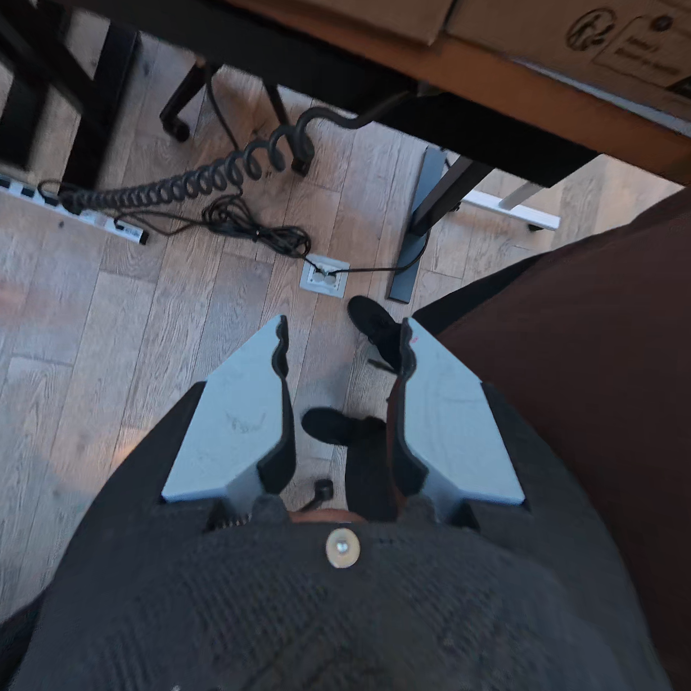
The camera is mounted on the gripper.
- Is the brown desk at pixel x=523, y=92 or pixel x=245, y=86 the nearer one? Answer in JSON.
- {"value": "brown desk at pixel x=523, y=92"}
- Can you tell me whether pixel x=593, y=270 or pixel x=515, y=182 is closer to the camera? Answer in JSON.
- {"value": "pixel x=593, y=270"}
- Give the depth of pixel x=439, y=321 relative to the camera. (Unit: inches) Answer in JSON.
- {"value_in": 15.4}
